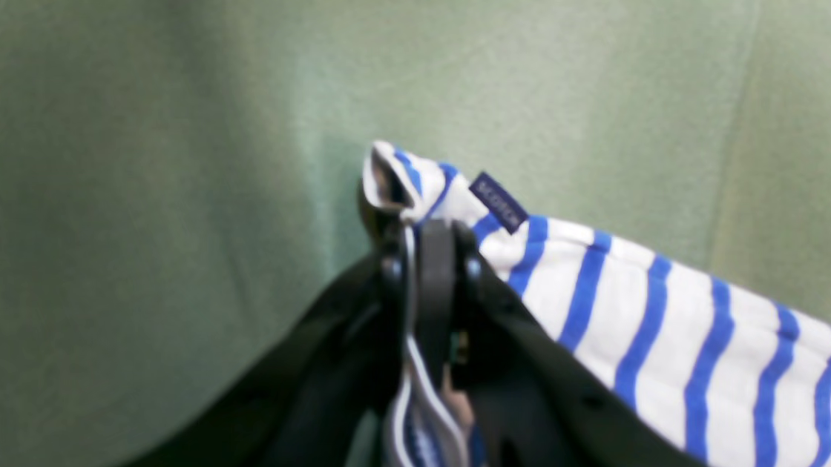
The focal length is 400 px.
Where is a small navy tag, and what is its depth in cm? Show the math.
Location: (498, 202)
Opposite edges: (476, 177), (520, 225)
Span in the image = √((520 - 476)² + (225 - 177)²) = 65 px
Real span ≈ 2.0 cm
Depth = focal length · real span / span in the image = 400 · 2.0 / 65 = 12.3 cm
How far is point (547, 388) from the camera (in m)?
0.07
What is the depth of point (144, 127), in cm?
12.9
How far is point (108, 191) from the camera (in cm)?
12.5
